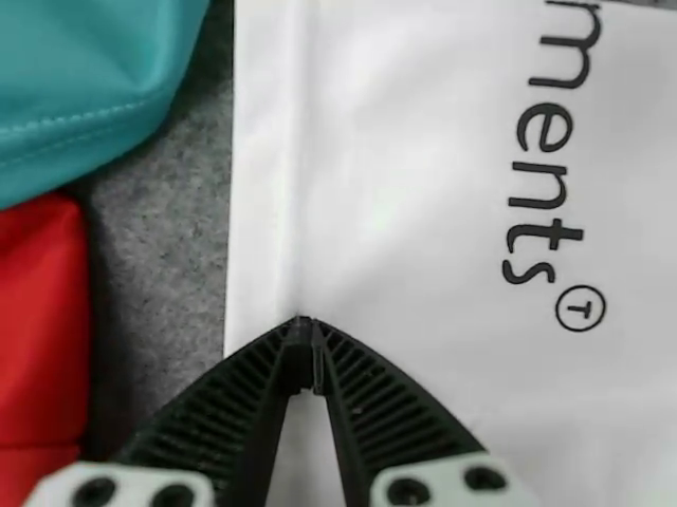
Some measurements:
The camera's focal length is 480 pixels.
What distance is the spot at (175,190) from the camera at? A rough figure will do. Roughly 5 in.
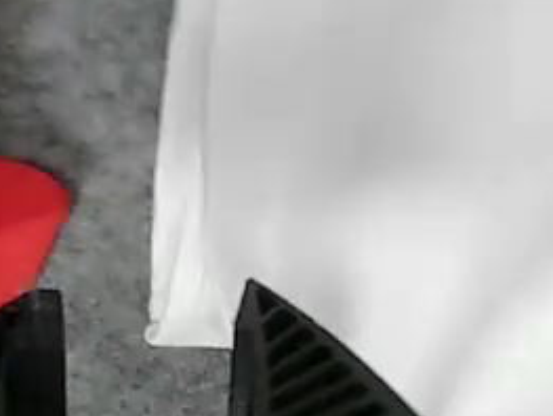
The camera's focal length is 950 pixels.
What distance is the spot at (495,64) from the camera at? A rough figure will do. Roughly 6 in.
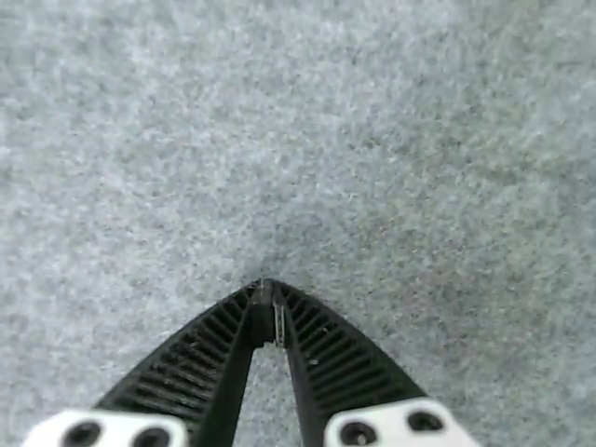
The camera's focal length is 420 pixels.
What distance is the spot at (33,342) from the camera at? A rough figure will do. Roughly 5 in.
